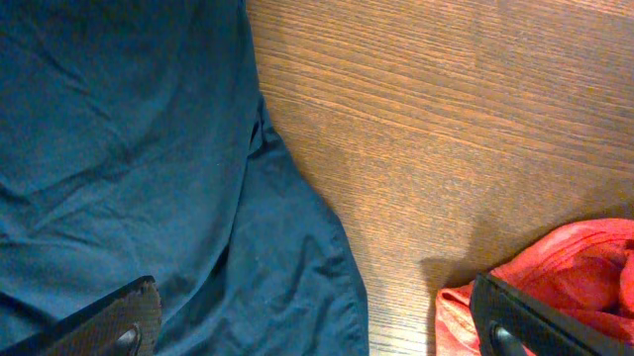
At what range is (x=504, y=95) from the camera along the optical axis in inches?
8.69

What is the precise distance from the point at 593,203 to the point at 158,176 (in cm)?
29.5

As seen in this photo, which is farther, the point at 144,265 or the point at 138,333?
the point at 144,265

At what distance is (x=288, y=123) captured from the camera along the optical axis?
0.23 metres

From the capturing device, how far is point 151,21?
20.2 cm

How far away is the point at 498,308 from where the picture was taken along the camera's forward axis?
82 millimetres

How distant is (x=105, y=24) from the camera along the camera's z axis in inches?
8.06

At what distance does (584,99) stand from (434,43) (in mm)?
111

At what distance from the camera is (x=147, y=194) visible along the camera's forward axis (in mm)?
207

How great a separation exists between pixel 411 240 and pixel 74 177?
0.756 feet

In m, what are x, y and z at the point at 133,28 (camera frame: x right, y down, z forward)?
(-0.118, -0.096, 0.203)

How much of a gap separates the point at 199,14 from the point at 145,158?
0.322ft

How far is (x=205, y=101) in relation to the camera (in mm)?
202

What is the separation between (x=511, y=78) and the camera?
0.22 meters

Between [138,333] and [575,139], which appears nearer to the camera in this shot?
[138,333]

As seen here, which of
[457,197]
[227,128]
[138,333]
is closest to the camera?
[138,333]

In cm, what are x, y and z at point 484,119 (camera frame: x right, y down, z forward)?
(11.6, -4.1, 22.2)

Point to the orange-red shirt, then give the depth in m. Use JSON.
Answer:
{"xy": [583, 267], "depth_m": 0.210}
